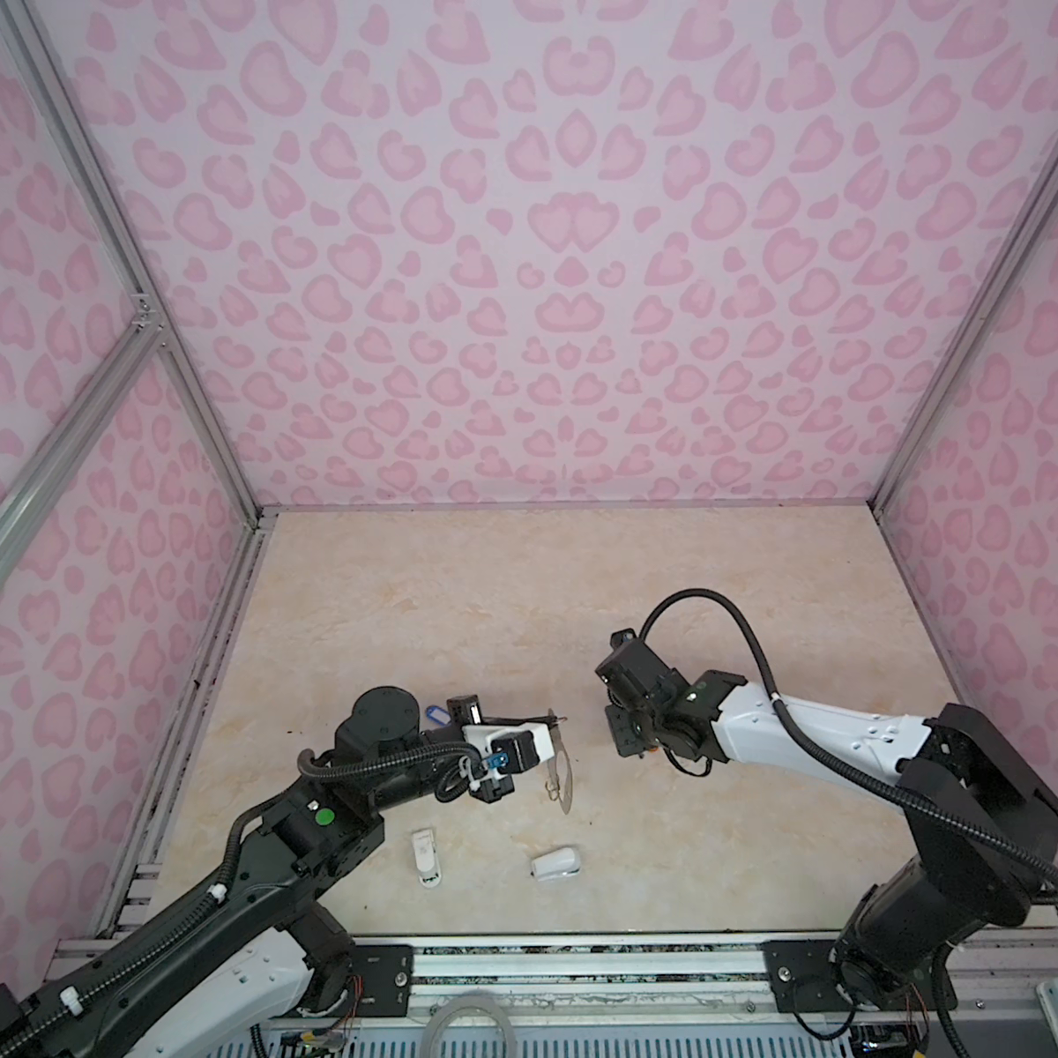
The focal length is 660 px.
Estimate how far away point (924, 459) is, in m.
1.130
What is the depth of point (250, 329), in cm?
98.4
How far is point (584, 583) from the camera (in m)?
1.121
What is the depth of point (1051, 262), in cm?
85.8
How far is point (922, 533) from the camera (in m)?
1.151
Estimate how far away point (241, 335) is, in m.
0.992
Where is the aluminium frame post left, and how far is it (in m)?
(62, 102), 0.740 m
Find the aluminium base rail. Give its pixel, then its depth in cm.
(555, 979), 76.3 cm
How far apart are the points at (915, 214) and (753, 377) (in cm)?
29.1
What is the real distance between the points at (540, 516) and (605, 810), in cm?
54.1
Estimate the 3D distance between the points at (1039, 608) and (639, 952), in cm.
70.2
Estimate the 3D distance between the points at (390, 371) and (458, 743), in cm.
65.1
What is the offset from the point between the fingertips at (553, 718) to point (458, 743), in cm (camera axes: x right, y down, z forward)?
-9.3, 0.7, -7.1
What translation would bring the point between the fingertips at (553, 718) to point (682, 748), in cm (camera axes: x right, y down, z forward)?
12.5, 1.8, -5.0
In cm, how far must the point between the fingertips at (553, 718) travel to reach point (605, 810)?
25.7
